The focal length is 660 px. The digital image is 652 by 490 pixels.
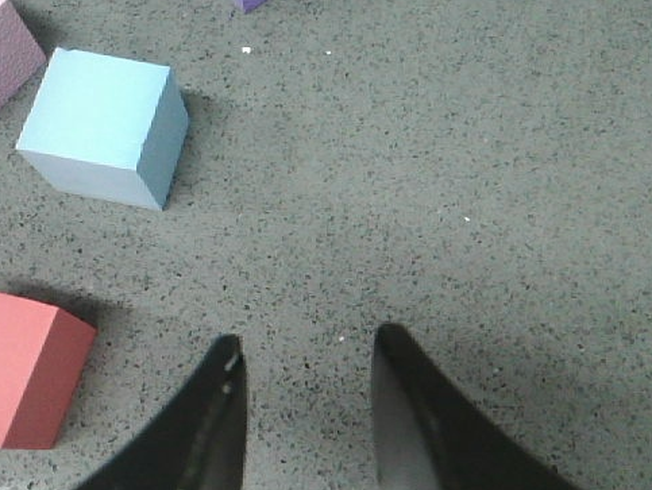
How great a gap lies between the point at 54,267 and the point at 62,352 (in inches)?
2.58

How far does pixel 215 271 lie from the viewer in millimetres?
366

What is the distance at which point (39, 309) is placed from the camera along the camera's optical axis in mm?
296

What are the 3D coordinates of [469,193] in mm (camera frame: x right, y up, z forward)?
(82, 30, 385)

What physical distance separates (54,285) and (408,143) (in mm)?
215

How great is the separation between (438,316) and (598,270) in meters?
0.093

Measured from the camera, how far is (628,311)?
36.9cm

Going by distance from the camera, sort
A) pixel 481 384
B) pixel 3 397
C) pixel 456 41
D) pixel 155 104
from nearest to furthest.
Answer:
1. pixel 3 397
2. pixel 155 104
3. pixel 481 384
4. pixel 456 41

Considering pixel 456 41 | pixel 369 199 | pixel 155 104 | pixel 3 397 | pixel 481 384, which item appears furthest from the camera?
pixel 456 41

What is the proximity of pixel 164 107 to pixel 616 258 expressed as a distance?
0.851 feet

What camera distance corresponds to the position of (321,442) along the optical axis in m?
0.343

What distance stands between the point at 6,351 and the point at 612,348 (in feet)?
0.979

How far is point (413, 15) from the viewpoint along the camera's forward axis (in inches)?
16.51

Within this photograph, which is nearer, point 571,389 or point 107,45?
point 571,389

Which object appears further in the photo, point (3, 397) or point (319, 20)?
point (319, 20)

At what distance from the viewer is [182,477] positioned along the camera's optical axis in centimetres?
7.4

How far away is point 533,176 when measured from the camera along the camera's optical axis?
0.390 meters

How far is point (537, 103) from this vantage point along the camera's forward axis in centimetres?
40.4

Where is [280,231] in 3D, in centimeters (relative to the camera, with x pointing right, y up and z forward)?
(-2.6, 0.8, 37.4)

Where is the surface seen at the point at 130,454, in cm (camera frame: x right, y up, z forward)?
(-2.3, -2.4, 7.9)

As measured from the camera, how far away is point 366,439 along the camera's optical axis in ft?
1.129

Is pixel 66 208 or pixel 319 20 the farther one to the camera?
pixel 319 20

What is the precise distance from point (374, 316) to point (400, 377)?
267 mm
